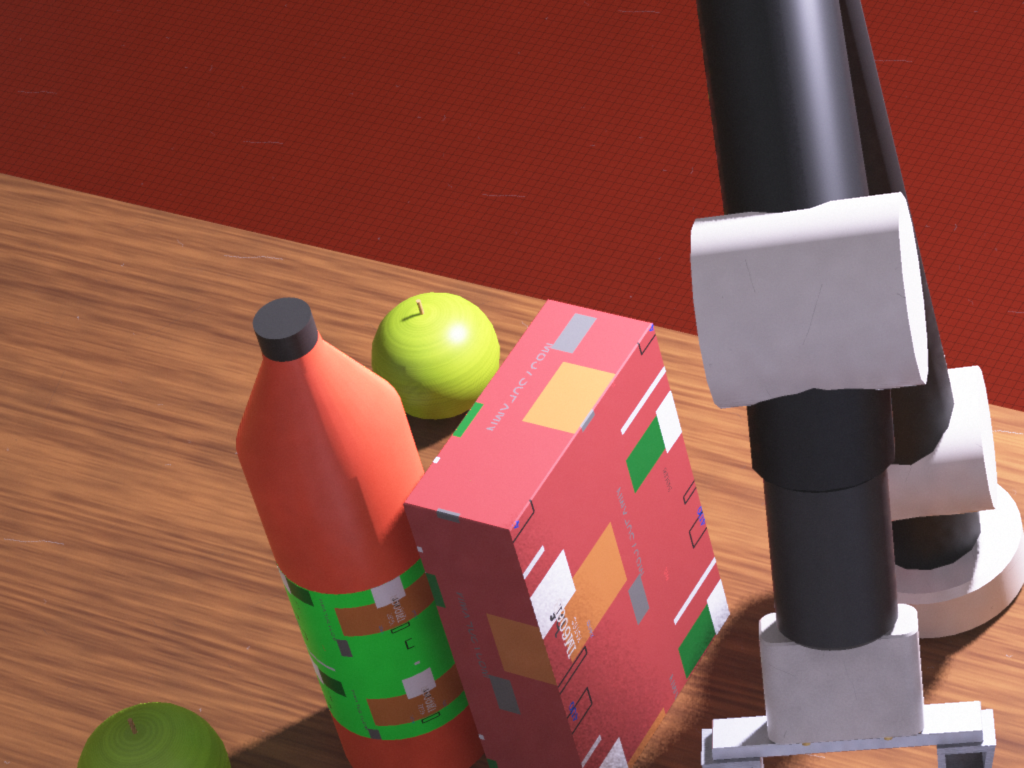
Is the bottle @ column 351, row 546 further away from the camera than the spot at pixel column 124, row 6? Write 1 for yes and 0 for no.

0

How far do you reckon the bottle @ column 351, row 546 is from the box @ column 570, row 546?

0.11 m

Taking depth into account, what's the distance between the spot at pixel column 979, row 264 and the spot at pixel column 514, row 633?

1.41 m

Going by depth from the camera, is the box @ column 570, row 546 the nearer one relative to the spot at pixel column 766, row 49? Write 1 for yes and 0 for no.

0

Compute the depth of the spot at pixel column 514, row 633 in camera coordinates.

2.32 m

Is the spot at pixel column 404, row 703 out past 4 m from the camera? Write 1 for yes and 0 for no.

0

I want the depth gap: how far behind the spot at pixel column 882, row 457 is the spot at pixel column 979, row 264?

1.83 m

